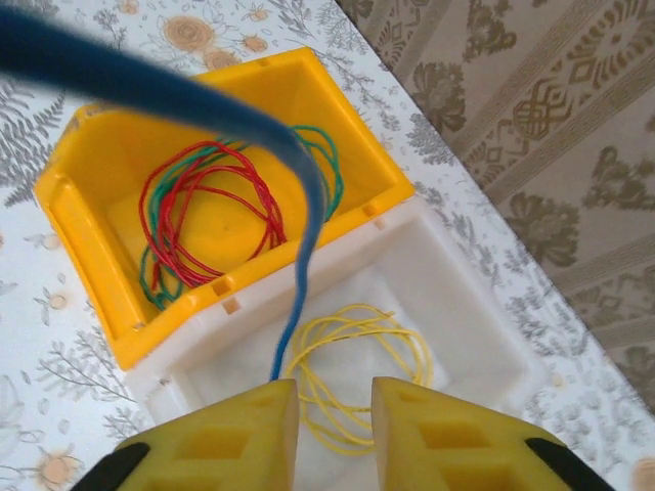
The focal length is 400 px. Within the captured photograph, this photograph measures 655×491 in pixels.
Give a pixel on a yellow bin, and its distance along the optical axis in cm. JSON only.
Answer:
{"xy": [77, 204], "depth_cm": 21.4}

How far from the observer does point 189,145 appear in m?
0.257

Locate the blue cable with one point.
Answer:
(301,278)

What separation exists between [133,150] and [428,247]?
18.0cm

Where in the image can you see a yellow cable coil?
[358,354]

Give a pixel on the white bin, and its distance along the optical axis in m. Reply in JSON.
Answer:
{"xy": [461, 307], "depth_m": 0.227}

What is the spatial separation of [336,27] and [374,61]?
0.052 metres

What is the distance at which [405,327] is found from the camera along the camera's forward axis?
0.268 m

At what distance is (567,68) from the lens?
0.831 ft

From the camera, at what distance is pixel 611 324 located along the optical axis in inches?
11.88

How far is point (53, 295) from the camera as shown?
0.234 metres

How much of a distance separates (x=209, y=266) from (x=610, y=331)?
11.91 inches

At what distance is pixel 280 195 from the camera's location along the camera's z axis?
29.1cm

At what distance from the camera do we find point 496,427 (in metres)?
0.067

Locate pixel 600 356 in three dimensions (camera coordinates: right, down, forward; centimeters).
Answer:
(21.4, 8.8, 31.3)

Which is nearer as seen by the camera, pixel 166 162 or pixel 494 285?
pixel 166 162

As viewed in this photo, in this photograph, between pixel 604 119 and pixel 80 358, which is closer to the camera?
pixel 80 358

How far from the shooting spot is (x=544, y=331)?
309mm

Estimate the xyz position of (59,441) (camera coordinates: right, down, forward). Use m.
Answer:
(-0.142, 0.103, 0.208)

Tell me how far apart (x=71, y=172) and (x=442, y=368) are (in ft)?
0.818

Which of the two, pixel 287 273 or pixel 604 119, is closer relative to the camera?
pixel 287 273
